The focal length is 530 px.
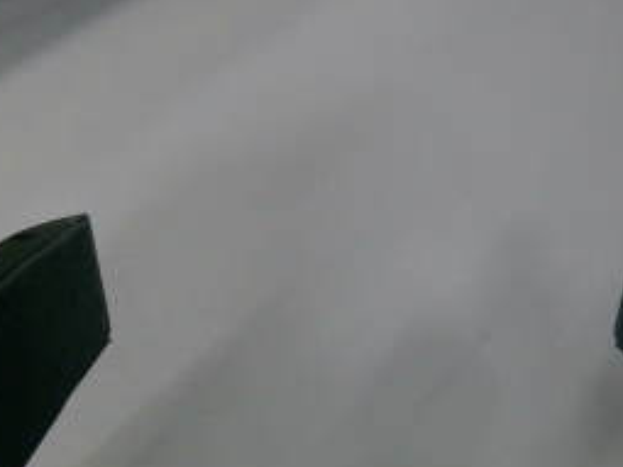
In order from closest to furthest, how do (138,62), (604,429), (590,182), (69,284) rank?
(69,284) < (604,429) < (590,182) < (138,62)

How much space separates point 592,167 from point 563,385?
0.064 meters

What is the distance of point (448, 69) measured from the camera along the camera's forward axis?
168mm

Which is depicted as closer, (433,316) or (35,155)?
(433,316)

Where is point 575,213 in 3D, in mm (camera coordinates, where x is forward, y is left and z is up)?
(140, -71, 5)

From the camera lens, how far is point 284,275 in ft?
0.444

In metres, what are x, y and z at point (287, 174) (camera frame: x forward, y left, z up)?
(0.151, 0.007, 0.016)

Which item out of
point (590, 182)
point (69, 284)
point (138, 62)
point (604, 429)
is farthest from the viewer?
point (138, 62)

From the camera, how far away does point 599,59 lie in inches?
6.52

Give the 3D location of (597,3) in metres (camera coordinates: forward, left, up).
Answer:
(0.177, -0.096, 0.077)

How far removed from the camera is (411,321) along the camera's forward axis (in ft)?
0.418

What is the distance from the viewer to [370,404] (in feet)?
0.387

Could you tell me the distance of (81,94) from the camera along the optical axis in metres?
0.170

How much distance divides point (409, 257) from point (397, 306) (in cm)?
1.4

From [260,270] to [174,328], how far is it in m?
0.025

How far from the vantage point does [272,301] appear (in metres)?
0.132

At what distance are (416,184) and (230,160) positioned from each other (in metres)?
0.053

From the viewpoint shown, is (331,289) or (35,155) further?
(35,155)

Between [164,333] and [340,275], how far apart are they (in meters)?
0.045

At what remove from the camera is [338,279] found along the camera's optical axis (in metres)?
0.134

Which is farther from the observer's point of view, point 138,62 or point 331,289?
point 138,62

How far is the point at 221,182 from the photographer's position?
0.151m
